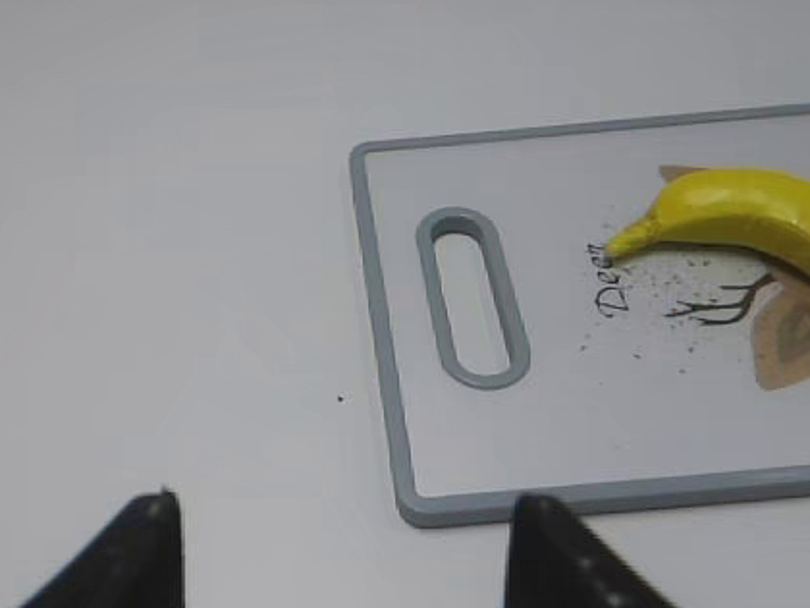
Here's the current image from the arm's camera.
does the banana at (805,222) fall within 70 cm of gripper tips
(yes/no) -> Yes
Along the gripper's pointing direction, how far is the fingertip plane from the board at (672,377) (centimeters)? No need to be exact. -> 27
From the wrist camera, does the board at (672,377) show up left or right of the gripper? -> right
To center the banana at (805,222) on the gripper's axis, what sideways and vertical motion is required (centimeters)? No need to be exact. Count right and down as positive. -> 21, 4
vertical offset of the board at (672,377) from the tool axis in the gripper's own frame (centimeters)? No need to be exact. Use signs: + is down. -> 10
